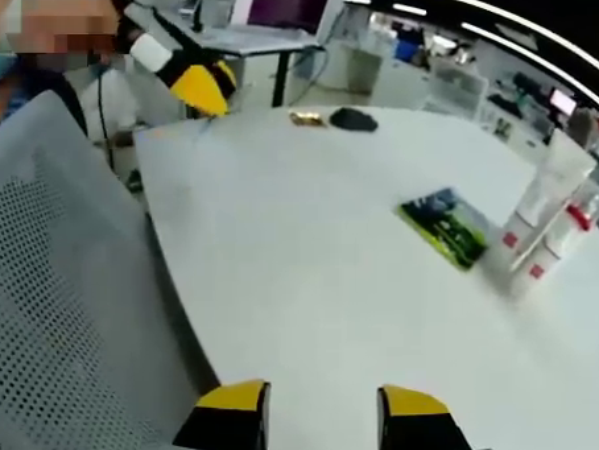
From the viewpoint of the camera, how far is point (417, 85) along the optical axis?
2.21 m

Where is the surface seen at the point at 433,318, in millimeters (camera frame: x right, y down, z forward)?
(120, 82, 220)

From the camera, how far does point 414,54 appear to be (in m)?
2.31

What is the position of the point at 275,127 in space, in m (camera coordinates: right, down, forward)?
(-0.043, -0.170, 0.465)

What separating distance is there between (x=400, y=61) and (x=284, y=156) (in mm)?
2692

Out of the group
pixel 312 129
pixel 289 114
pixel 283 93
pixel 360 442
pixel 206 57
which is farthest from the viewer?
pixel 283 93

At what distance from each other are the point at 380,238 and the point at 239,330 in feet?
0.58

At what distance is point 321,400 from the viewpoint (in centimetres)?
15.8

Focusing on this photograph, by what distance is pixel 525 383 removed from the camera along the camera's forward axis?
17.1 cm

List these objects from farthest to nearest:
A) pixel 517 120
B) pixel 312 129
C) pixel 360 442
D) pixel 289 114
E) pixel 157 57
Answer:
pixel 517 120, pixel 289 114, pixel 312 129, pixel 157 57, pixel 360 442

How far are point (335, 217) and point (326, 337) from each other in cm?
14.3

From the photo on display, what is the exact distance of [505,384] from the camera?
0.17 m

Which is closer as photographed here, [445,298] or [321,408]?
[321,408]

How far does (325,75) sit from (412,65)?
1.20 m

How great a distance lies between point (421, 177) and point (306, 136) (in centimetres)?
19.9

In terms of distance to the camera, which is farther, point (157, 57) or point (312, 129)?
point (312, 129)

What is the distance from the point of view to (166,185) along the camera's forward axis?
12.03 inches

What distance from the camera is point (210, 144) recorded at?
390mm

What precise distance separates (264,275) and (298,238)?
2.24 inches

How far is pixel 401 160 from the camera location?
1.478 feet

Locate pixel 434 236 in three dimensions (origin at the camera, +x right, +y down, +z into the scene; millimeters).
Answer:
(158, 11, 301)

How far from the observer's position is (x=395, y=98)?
2486 millimetres

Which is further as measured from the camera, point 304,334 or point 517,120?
point 517,120
